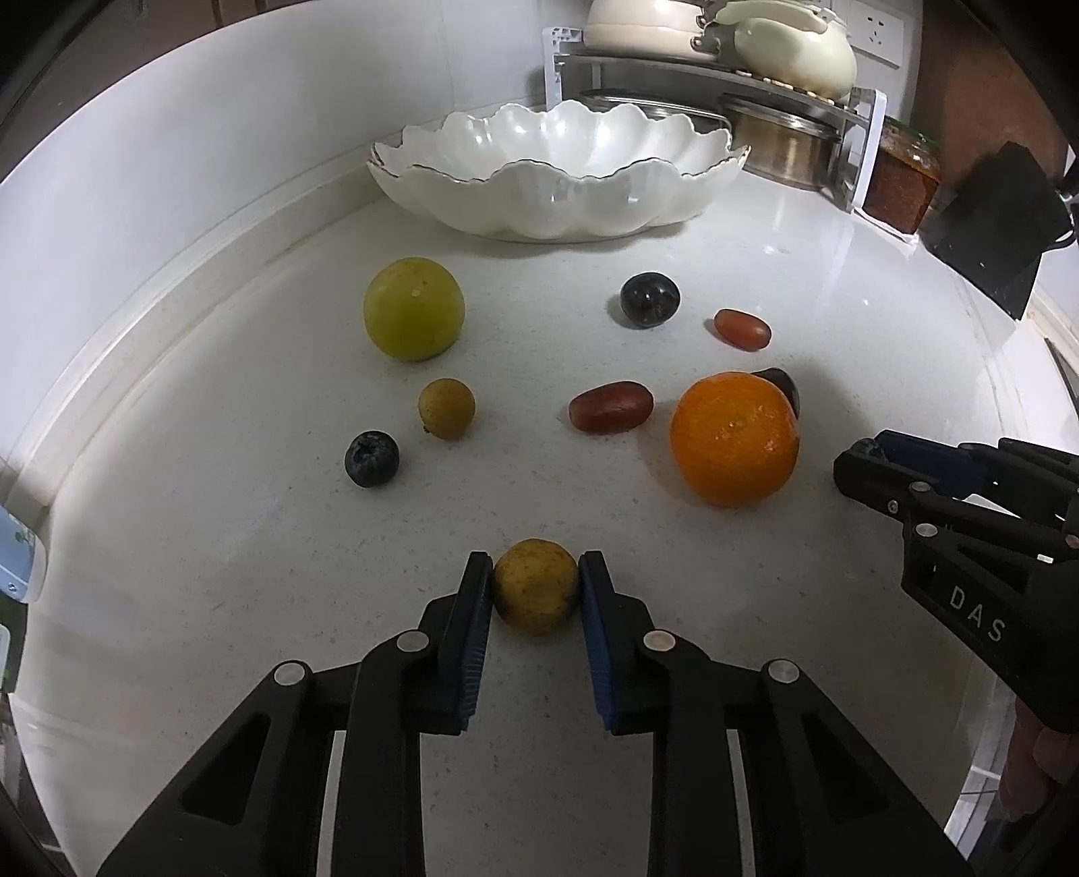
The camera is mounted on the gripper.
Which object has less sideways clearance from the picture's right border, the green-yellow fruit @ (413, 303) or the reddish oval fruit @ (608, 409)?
the reddish oval fruit
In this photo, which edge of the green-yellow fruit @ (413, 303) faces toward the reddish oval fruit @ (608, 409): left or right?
right
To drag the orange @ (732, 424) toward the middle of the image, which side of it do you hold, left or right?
left
